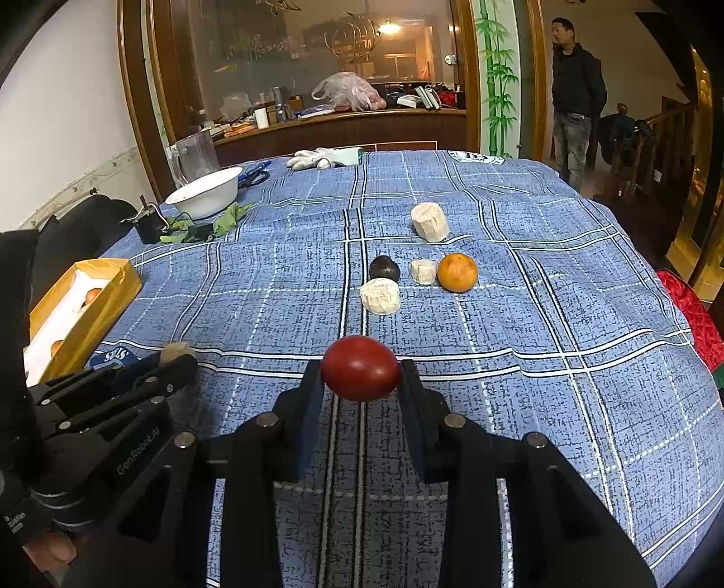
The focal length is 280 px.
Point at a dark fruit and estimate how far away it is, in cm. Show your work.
Location: (383, 266)
Edges: (369, 265), (399, 269)
Apparent size = sqrt((399 - 369)**2 + (269 - 265)**2) = 30 px
True size ~ 2.4 cm
Distance from the camera = focal length * true size / apparent size = 280 * 2.4 / 30 = 22.4 cm
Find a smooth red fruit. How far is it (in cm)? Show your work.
Location: (360, 370)
Edges: (321, 368), (398, 368)
Apparent size = 398 - 321 = 77 px
True size ~ 3.1 cm
Distance from the camera = focal length * true size / apparent size = 280 * 3.1 / 77 = 11.3 cm
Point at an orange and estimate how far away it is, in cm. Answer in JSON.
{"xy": [456, 270], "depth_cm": 19.7}
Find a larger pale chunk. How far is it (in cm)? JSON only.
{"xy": [428, 217], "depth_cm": 25.4}
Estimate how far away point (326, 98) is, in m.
0.836
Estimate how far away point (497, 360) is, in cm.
15.7
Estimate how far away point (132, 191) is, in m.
1.088
